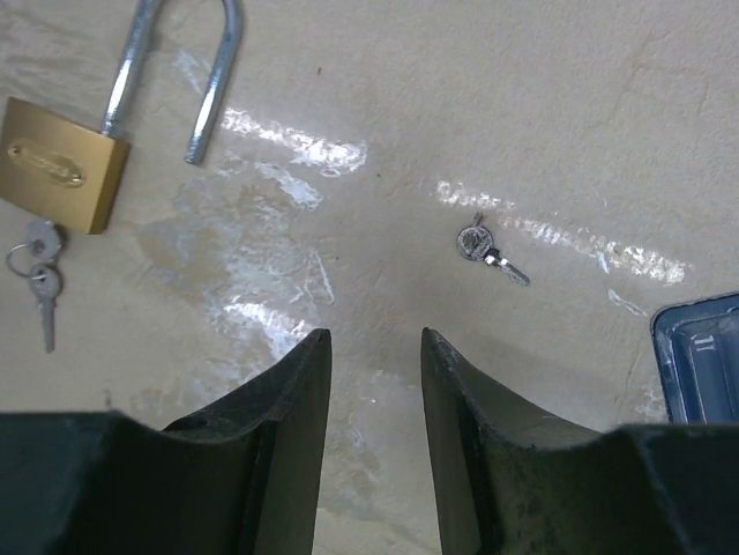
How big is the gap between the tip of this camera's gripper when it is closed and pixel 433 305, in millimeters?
50

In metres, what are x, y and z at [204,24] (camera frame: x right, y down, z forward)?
(-0.076, -0.113, 0.196)

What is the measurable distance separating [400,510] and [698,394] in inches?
5.24

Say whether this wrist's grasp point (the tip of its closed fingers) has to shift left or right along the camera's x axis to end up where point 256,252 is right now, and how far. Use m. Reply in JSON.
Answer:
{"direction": "left", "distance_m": 0.053}

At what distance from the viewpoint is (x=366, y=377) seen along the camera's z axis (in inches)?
7.90

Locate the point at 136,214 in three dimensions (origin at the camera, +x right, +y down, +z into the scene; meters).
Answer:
(-0.113, -0.033, 0.212)

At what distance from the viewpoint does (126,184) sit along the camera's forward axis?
211 millimetres

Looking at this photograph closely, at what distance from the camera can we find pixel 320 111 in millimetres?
192

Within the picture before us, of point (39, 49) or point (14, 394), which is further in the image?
point (14, 394)

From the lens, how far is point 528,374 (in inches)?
7.42

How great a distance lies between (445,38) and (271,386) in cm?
15.5

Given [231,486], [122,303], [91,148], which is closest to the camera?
[231,486]

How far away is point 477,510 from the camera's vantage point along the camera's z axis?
63mm

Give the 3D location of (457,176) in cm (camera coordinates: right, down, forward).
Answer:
(3.2, -4.4, 18.5)

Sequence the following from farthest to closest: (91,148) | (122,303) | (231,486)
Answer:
1. (122,303)
2. (91,148)
3. (231,486)

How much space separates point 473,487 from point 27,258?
0.826ft

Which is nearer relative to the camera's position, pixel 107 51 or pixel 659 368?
pixel 659 368

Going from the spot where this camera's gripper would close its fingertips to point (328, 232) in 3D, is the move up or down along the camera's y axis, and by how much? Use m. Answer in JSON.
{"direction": "up", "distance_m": 0.040}

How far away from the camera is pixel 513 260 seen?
0.606 ft

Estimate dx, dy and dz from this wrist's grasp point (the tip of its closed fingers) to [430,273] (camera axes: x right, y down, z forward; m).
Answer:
(0.023, -0.023, 0.042)

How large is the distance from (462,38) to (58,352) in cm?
24.0

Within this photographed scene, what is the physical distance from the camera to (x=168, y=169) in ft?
0.677

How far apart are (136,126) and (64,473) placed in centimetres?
21.5

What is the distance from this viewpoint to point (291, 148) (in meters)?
0.195

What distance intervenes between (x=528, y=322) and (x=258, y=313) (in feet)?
0.387

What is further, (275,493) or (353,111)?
(353,111)

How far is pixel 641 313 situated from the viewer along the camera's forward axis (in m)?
0.178
